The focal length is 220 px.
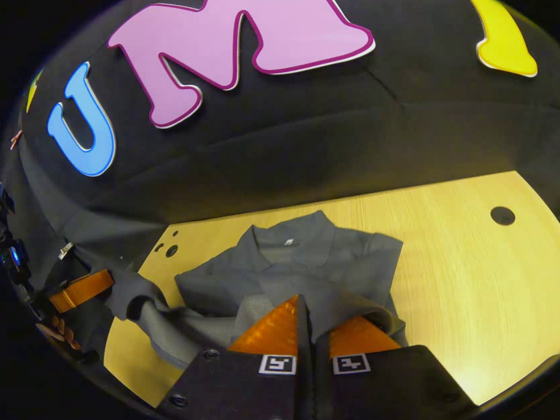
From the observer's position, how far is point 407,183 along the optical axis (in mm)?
364

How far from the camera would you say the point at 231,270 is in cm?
38.0

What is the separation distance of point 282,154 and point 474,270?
371mm

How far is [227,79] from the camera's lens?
0.749 feet

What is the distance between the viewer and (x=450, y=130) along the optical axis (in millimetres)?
233

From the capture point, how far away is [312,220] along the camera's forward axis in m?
0.424

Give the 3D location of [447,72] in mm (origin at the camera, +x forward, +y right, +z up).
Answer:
(154, 209, 206)

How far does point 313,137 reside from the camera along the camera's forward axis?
305 mm

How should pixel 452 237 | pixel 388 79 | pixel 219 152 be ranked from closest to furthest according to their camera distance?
pixel 388 79 → pixel 452 237 → pixel 219 152

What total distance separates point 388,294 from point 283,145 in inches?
11.60

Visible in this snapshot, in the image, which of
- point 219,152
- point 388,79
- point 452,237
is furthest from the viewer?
point 219,152

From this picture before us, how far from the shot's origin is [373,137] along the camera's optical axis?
28.6cm

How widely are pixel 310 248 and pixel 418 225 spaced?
200 mm

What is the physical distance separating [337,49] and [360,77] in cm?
5.3

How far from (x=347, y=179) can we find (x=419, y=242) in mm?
185

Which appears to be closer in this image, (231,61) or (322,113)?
(231,61)

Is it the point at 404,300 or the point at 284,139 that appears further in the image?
the point at 284,139

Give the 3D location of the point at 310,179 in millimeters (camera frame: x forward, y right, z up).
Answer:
(396, 56, 64)

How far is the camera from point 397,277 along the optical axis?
26.2cm

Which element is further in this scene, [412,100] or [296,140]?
[296,140]

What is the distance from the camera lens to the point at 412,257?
0.899 feet

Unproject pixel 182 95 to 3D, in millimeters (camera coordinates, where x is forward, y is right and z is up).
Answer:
(250, -151, 188)

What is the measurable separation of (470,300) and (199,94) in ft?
1.617
